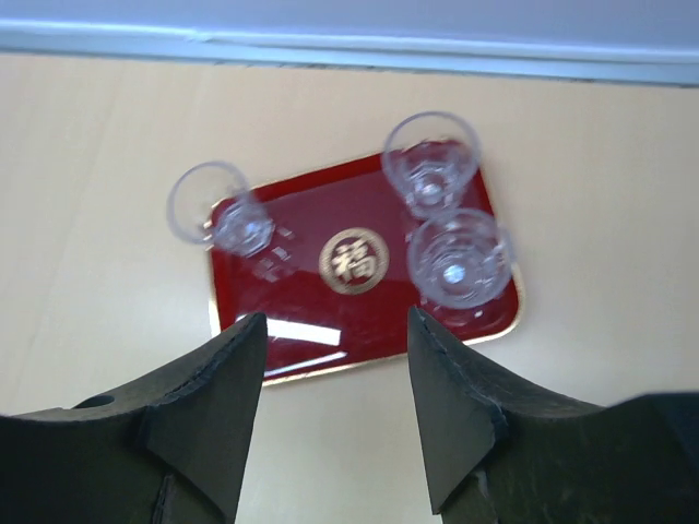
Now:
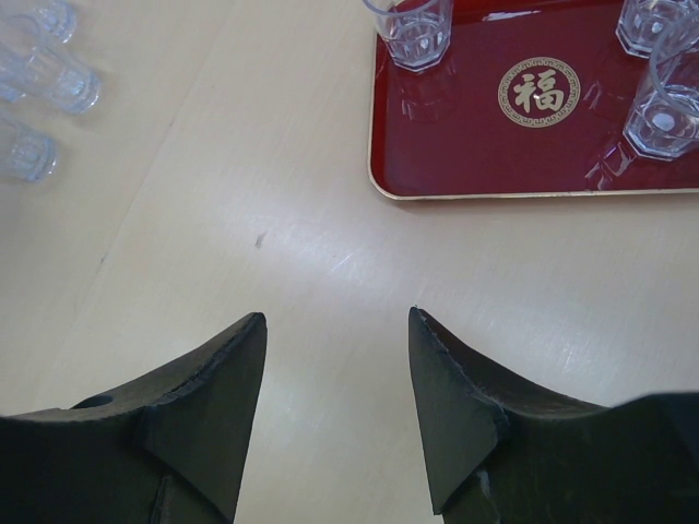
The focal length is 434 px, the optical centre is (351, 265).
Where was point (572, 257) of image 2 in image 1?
[410, 408]
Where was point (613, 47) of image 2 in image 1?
[405, 213]
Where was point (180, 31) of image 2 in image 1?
[28, 238]
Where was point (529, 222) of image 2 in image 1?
[368, 382]
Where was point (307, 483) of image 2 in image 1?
out of view
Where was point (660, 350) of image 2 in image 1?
hidden
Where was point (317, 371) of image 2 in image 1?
out of view
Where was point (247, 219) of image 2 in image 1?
hidden
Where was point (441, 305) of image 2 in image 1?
[310, 475]
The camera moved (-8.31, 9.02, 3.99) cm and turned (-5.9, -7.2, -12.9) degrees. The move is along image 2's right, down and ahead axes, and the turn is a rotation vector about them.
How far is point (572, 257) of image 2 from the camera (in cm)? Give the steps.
Same point in image 1: (410, 408)
Lens distortion: small
Corrected for the turn = (410, 408) rotated by (5.9, 7.2, 12.9) degrees = (435, 378)
Shift in x = 435 - 572 = -137 px
Pixels from centre = 435 - 351 = 84 px
Depth = (focal length * move right - pixels from centre * move ahead) / shift = (434 * (-8.31) - 84 * 3.99) / (-137) = (-3606.54 - 335.16) / (-137) = -3941.7 / (-137) = 28.8 cm
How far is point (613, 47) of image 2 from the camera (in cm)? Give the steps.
Same point in image 1: (405, 213)
Lens distortion: small
Corrected for the turn = (405, 213) rotated by (5.9, 7.2, 12.9) degrees = (479, 186)
Shift in y = 186 - 47 = 139 px
Pixels from centre = 186 - 265 = -79 px
Depth = (focal length * move down - pixels from centre * move ahead) / shift = (434 * 9.02 - (-79) * 3.99) / 139 = (3914.68 - (-315.21)) / 139 = 4229.89 / 139 = 30.4 cm
